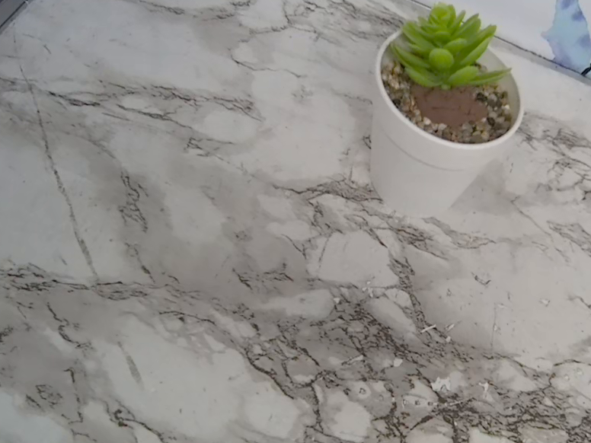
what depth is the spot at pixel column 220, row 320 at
It's about 12.3 in away.
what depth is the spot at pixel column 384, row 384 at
It's about 11.7 in away.
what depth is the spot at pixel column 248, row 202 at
It's about 13.9 in away.
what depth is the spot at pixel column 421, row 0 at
It's about 19.6 in away.
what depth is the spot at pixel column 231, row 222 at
It's about 13.6 in away.
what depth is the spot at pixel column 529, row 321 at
It's about 12.6 in away.
